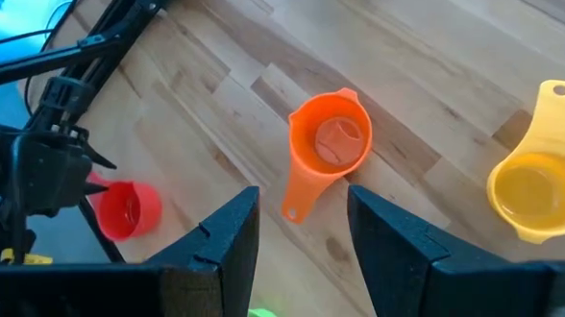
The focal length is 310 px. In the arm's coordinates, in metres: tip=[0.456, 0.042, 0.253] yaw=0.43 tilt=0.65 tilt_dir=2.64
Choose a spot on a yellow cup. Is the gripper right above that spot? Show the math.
Yellow cup: at (533, 181)
Spot straight below the gripper: (385, 194)
Gap right in the image ≈ 0.134 m
Gap up in the image ≈ 0.013 m
Image right, in the arm's axes = (cos(yaw), sin(yaw)) = (cos(0.43), sin(0.43)) = (0.909, 0.417)
Image up, in the arm's axes = (-sin(yaw), cos(yaw)) = (-0.417, 0.909)
Move = gap right × image right + gap up × image up = 0.134 × (0.909, 0.417) + 0.013 × (-0.417, 0.909) = (0.116, 0.068) m
Target = tip + move = (0.456, 0.042) + (0.116, 0.068) = (0.572, 0.110) m
Length of the move = √(0.116² + 0.068²) = 0.134 m
Lined up (within 0.02 m)? 0.134 ≥ 0.02, so no
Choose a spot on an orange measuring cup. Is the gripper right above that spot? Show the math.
Orange measuring cup: at (331, 126)
Spot straight below the gripper: (385, 194)
Gap right in the image ≈ -0.057 m
Gap up in the image ≈ 0.079 m
Image right, in the arm's axes = (cos(yaw), sin(yaw)) = (cos(0.43), sin(0.43)) = (0.909, 0.417)
Image up, in the arm's axes = (-sin(yaw), cos(yaw)) = (-0.417, 0.909)
Move = gap right × image right + gap up × image up = -0.057 × (0.909, 0.417) + 0.079 × (-0.417, 0.909) = (-0.085, 0.048) m
Target = tip + move = (0.456, 0.042) + (-0.085, 0.048) = (0.371, 0.090) m
Length of the move = √((-0.085)² + 0.048²) = 0.098 m
Lined up (within 0.02 m)? 0.098 ≥ 0.02, so no
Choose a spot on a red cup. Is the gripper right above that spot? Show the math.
Red cup: at (128, 207)
Spot straight below the gripper: (385, 194)
Gap right in the image ≈ -0.338 m
Gap up in the image ≈ -0.021 m
Image right, in the arm's axes = (cos(yaw), sin(yaw)) = (cos(0.43), sin(0.43)) = (0.909, 0.417)
Image up, in the arm's axes = (-sin(yaw), cos(yaw)) = (-0.417, 0.909)
Move = gap right × image right + gap up × image up = -0.338 × (0.909, 0.417) + (-0.021) × (-0.417, 0.909) = (-0.298, -0.160) m
Target = tip + move = (0.456, 0.042) + (-0.298, -0.160) = (0.158, -0.118) m
Length of the move = √((-0.298)² + (-0.160)²) = 0.338 m
Lined up (within 0.02 m)? 0.338 ≥ 0.02, so no
